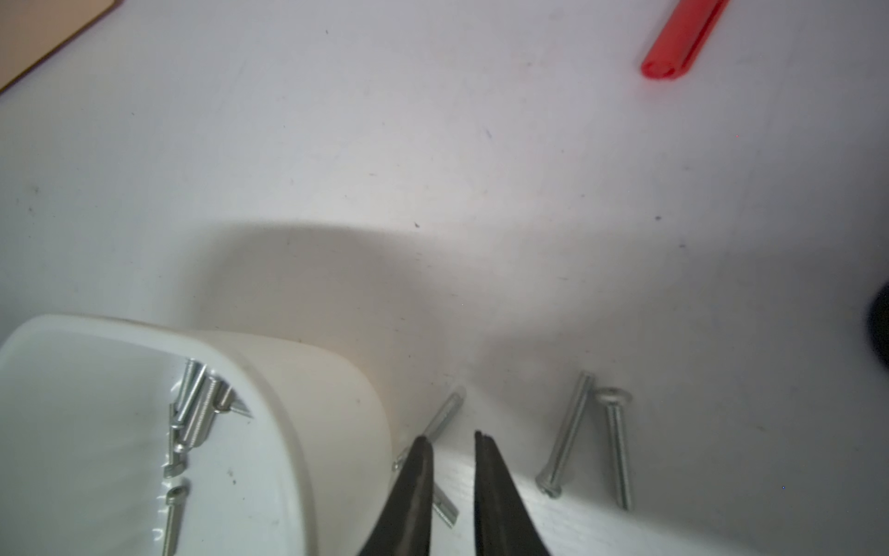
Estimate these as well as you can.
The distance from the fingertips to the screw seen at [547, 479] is 4 centimetres.
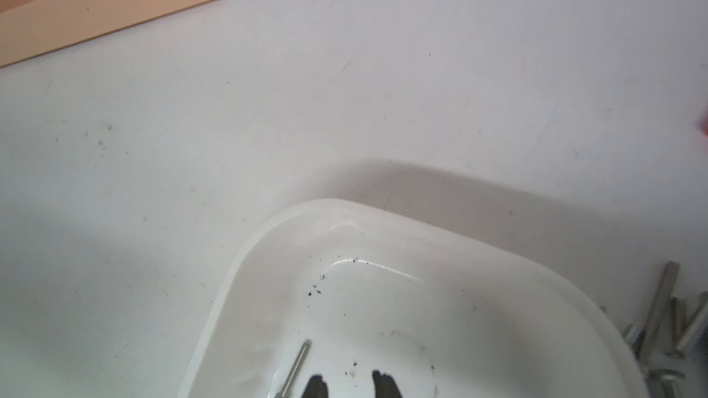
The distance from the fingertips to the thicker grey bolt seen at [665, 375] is 16 centimetres.
